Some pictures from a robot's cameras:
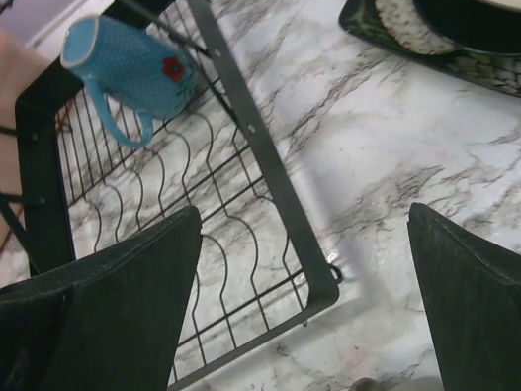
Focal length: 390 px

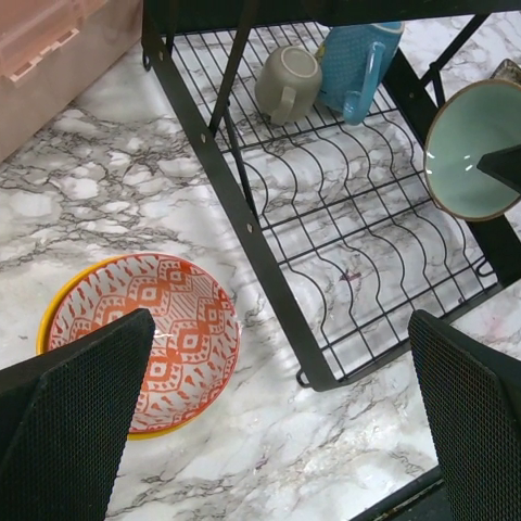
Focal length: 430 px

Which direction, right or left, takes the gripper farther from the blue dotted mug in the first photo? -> Right
